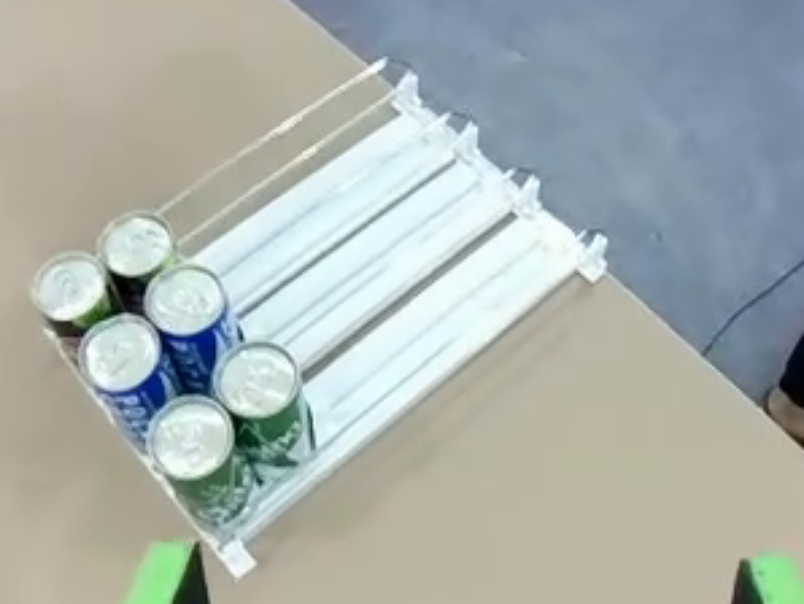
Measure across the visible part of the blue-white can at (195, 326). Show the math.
True size ≈ 4.8 cm
Edges: (162, 343), (230, 310)
Apparent size = √((230 − 162)² + (343 − 310)²) = 76 px
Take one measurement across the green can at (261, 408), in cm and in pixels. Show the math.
True size ≈ 4.4 cm
Edges: (235, 421), (301, 390)
Apparent size = √((301 − 235)² + (421 − 390)²) = 73 px
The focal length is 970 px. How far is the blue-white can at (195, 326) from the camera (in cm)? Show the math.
Depth = focal length × true size ÷ apparent size = 970 × 4.8 ÷ 76 = 61.3 cm
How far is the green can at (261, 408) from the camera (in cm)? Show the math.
Depth = focal length × true size ÷ apparent size = 970 × 4.4 ÷ 73 = 58.5 cm
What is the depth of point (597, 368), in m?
0.749
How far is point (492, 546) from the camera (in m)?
0.678
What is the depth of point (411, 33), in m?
2.064
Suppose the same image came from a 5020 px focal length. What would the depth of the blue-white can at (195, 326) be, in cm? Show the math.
Depth = focal length × true size ÷ apparent size = 5020 × 4.8 ÷ 76 = 317.1 cm
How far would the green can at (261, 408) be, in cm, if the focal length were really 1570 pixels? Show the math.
Depth = focal length × true size ÷ apparent size = 1570 × 4.4 ÷ 73 = 94.6 cm
